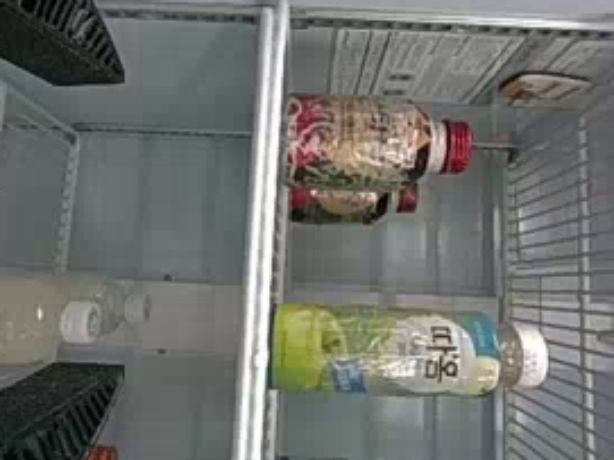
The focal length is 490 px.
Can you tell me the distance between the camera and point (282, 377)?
12.02 inches

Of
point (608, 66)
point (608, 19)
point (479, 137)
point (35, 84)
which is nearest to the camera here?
point (608, 19)

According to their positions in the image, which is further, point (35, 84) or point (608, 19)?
point (35, 84)

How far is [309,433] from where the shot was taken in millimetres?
607

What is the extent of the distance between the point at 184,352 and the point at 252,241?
381 mm

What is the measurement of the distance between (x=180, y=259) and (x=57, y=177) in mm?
186

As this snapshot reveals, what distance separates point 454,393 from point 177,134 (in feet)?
1.567

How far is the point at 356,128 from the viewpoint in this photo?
1.033 feet

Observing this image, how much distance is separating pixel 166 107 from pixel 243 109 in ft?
0.280

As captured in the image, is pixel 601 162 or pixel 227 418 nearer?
pixel 601 162

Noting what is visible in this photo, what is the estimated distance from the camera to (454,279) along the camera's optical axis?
25.40 inches

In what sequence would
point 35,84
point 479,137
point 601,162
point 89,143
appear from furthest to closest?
point 89,143
point 479,137
point 35,84
point 601,162

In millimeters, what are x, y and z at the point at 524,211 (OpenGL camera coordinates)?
(255, 21, -578)

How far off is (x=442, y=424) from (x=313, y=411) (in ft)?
0.526

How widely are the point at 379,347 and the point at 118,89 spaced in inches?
14.56

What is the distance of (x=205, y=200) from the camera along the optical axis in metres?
0.646

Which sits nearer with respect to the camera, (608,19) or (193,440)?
(608,19)

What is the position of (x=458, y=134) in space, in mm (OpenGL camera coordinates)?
(102, 64, -330)

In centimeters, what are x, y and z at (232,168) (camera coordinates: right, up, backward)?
(-9.8, 8.0, -64.6)

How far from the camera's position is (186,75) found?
0.454m

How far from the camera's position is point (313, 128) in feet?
1.035

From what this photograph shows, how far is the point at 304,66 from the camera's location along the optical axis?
42.4 centimetres

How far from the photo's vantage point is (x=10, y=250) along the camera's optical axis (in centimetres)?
55.7
